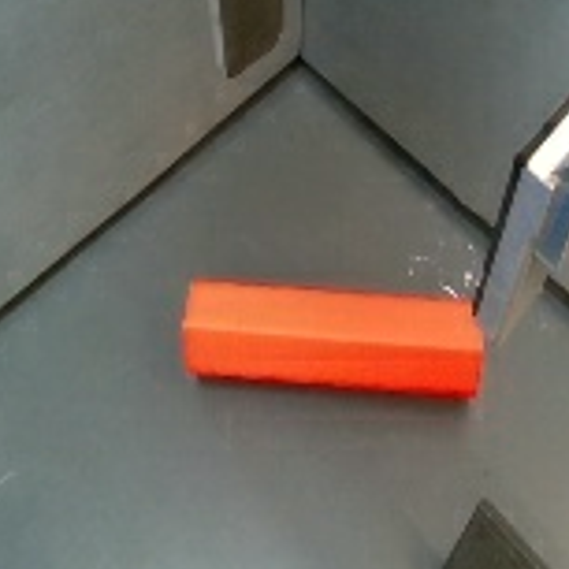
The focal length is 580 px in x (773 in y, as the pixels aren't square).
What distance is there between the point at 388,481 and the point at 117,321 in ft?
0.556

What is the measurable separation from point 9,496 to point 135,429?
0.066m

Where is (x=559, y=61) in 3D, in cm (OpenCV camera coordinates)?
(15.8, -9.7, 32.3)

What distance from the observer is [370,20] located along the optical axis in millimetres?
393

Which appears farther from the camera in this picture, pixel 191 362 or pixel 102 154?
pixel 102 154

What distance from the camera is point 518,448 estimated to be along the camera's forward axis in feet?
0.966

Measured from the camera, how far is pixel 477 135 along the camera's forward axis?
351 mm

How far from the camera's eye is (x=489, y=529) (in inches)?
9.63

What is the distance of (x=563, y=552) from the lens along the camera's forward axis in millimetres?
270

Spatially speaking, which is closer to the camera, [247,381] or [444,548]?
[444,548]

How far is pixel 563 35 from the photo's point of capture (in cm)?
32.2

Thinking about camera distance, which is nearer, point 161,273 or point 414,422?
point 414,422

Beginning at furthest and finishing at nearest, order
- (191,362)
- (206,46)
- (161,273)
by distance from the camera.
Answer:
1. (206,46)
2. (161,273)
3. (191,362)

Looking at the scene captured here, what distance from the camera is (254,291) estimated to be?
0.997 ft

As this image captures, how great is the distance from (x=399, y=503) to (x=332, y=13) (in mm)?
259

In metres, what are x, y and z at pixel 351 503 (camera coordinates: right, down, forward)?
(0.034, 0.082, 0.289)

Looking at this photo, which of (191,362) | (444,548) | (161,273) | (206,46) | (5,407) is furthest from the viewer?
(206,46)

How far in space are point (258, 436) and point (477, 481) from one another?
0.114 meters

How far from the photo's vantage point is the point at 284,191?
381 millimetres

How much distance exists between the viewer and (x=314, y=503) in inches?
11.43

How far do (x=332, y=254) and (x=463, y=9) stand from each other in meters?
0.141

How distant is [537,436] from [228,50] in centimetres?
23.1

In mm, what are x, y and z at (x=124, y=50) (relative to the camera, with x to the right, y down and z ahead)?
(-99, -110, 368)
